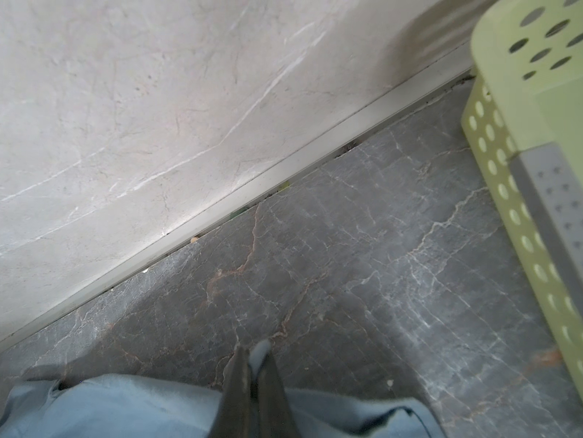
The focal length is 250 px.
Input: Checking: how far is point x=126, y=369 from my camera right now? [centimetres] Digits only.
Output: 25.9
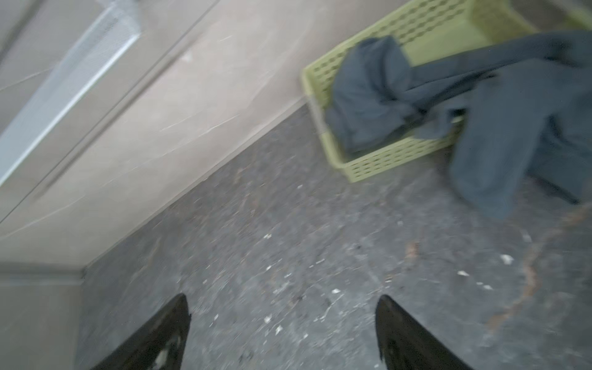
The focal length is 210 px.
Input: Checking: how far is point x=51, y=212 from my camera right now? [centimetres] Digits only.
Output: 48.3
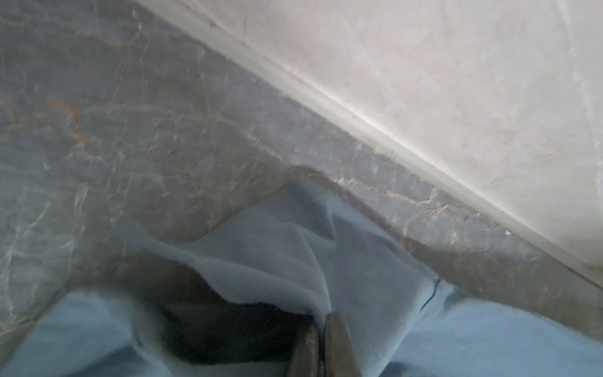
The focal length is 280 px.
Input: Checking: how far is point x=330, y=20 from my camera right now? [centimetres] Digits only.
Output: 19.0
